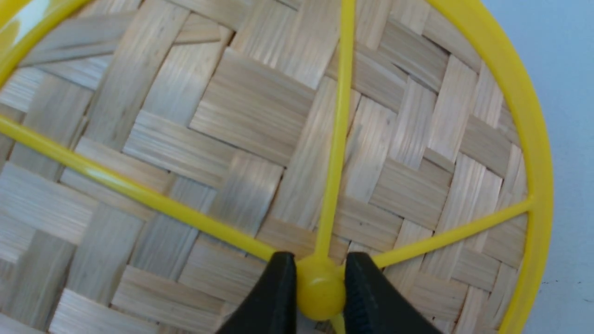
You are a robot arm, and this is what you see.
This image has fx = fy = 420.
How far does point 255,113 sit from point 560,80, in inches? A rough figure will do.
The distance is about 7 in.
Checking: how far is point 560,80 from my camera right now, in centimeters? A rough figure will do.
22 cm from the camera.
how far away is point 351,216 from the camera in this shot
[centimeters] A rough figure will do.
The depth is 14 cm.
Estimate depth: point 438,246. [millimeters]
Somewhere near 142 mm.
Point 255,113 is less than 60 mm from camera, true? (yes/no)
no
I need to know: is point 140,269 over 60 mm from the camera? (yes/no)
yes
